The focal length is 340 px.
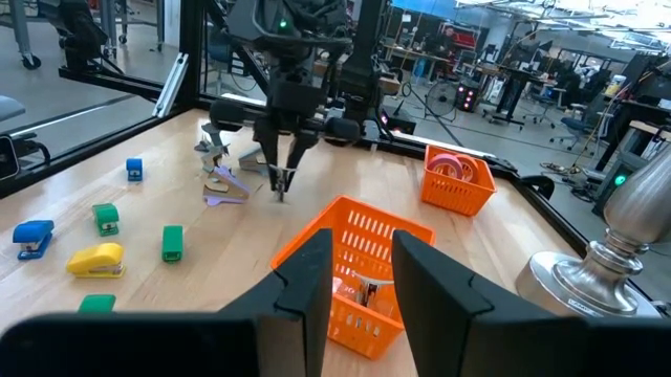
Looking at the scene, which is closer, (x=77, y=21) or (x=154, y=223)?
(x=154, y=223)

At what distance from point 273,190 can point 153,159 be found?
18.8 centimetres

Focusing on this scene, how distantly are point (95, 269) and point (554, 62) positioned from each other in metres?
4.562

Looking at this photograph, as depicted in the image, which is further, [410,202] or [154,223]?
[410,202]

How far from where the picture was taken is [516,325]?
0.047 m

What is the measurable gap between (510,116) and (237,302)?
445.4 centimetres

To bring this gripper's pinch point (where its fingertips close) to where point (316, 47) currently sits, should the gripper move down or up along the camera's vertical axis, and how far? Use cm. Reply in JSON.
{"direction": "up", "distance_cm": 18.4}

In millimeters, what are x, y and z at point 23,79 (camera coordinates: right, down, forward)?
(-2406, -847, 2606)

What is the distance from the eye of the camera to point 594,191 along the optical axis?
3.466m

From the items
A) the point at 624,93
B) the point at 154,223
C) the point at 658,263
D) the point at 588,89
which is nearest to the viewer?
the point at 154,223

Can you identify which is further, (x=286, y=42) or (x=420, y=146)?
(x=420, y=146)

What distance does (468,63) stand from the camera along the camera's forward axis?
3699 millimetres

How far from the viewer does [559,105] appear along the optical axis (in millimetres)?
3878

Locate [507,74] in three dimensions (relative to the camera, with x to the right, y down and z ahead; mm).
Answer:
(1983, -1290, 3828)

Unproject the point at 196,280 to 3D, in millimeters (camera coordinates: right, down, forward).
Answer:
(-122, 82, 300)

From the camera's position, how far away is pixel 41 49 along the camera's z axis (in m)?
3.268

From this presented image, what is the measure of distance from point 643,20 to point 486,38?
4.547 feet

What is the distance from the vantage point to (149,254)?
1.036 feet

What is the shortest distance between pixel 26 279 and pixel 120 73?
623 mm

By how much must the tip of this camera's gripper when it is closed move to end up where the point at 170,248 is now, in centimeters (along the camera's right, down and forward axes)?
(-15.9, 3.7, 19.7)

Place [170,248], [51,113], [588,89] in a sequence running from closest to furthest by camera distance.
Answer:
[170,248]
[51,113]
[588,89]

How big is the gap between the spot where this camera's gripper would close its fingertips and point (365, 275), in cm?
25.8

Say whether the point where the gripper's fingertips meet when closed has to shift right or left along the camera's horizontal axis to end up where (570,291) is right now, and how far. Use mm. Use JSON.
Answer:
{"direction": "right", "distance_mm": 237}

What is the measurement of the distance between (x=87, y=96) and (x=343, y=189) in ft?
9.514

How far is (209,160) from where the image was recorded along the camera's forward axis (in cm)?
48.4

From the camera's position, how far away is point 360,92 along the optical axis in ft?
2.252

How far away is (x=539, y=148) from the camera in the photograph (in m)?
3.684
